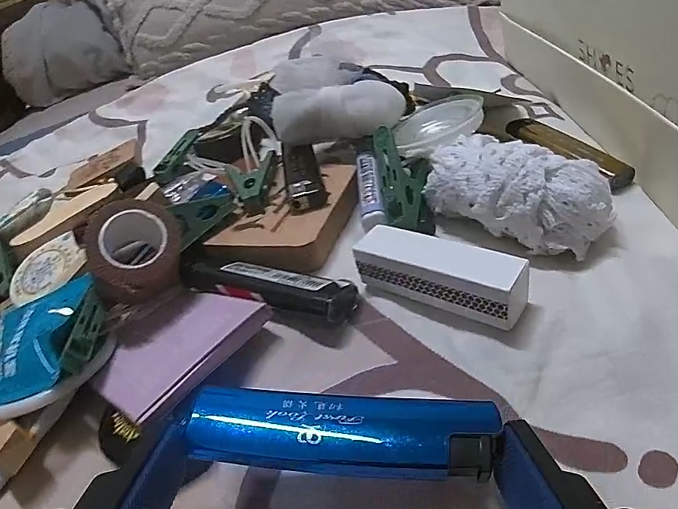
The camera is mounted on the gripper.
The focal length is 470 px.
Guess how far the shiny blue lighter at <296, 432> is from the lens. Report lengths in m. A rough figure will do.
0.11 m or so.
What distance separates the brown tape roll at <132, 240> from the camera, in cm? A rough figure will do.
Its depth is about 18 cm.
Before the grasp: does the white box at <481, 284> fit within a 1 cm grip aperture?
No.
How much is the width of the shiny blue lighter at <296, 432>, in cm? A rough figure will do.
Somewhere near 2 cm.
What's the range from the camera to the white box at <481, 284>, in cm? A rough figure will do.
The depth is 15 cm.
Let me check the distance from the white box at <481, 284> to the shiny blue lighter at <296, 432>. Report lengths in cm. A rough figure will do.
Around 8 cm.
